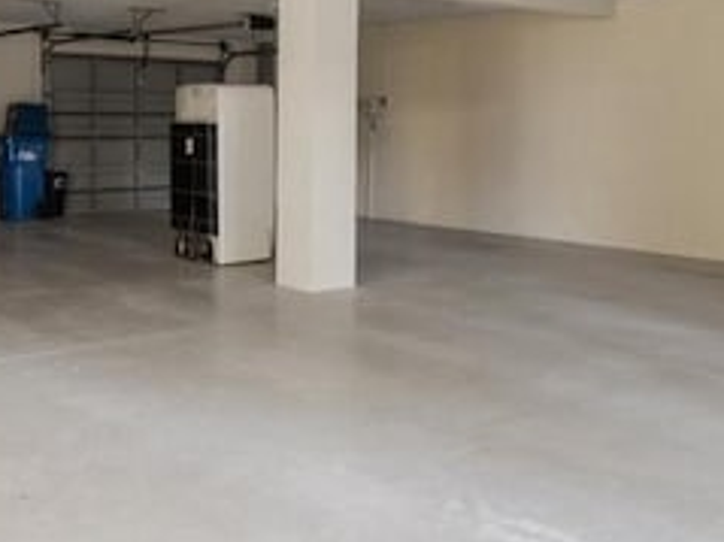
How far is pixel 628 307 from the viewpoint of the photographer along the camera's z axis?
254 inches

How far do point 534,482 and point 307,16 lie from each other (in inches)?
165

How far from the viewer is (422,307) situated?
6268mm

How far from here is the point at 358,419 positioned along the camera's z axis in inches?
153

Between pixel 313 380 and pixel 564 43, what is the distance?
6.48m

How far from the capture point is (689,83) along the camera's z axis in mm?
8763

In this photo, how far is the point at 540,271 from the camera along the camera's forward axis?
7.98 meters

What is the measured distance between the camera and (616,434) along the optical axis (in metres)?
3.83

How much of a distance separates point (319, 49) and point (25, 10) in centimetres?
486

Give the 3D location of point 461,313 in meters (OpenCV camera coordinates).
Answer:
(0.64, 0.25, 6.12)

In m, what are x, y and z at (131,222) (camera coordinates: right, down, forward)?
(-2.88, -0.63, 11.16)

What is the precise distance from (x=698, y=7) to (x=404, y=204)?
4384mm

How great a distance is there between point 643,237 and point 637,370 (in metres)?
4.85

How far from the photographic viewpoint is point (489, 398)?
426cm

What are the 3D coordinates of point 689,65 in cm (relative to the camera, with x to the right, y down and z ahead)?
(310, -200, 873)

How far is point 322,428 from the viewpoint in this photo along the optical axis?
148 inches

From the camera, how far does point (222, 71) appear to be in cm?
1346

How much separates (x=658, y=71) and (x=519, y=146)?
1816mm
